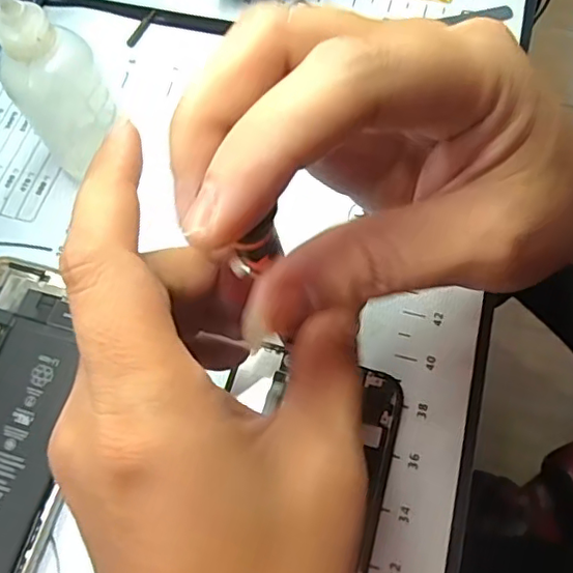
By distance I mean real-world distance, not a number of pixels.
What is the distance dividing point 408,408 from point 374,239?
0.398ft

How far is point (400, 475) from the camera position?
0.239 m

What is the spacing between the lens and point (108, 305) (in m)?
0.141

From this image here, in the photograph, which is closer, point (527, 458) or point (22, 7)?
point (22, 7)

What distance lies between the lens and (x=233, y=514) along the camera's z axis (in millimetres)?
138

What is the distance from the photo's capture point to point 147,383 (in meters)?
0.137

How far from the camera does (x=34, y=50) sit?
0.731 ft

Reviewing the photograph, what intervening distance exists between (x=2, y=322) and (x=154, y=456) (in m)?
0.163

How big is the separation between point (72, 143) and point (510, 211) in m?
0.191

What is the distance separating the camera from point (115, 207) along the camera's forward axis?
0.495 feet

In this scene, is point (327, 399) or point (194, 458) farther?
point (327, 399)

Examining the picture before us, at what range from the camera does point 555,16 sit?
1.196 m

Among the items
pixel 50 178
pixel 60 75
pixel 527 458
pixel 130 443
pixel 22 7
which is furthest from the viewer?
pixel 527 458

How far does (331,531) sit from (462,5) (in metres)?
0.286

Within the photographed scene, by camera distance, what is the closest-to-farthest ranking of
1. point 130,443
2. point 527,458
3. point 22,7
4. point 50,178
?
point 130,443
point 22,7
point 50,178
point 527,458

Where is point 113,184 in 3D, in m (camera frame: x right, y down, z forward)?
(-0.044, -0.026, 0.155)

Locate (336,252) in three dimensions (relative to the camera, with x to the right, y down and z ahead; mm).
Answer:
(12, -8, 145)

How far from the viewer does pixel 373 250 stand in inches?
5.75

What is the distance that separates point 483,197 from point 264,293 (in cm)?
6.0

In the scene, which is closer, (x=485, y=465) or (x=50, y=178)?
(x=50, y=178)

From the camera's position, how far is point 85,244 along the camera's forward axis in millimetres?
144

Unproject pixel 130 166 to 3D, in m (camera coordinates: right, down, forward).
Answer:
(-0.042, -0.033, 0.162)

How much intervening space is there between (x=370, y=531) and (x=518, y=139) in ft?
0.512
